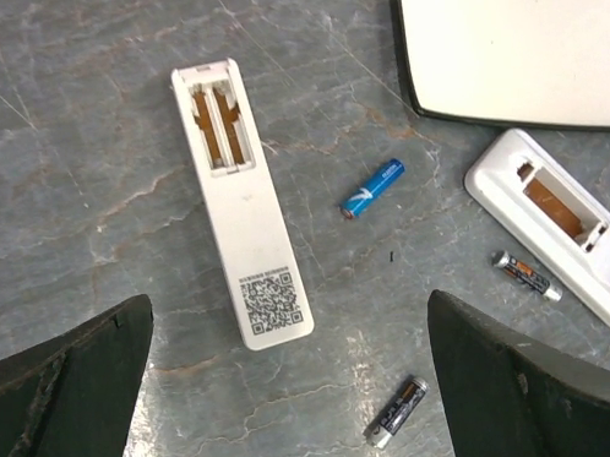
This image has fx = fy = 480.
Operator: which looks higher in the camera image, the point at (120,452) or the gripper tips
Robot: The gripper tips
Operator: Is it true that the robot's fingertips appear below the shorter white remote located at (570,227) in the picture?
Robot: Yes
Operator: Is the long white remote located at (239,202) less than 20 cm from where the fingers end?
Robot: Yes
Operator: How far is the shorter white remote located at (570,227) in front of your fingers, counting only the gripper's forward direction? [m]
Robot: 0.103
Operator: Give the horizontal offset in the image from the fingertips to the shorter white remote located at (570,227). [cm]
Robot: right by 16.1
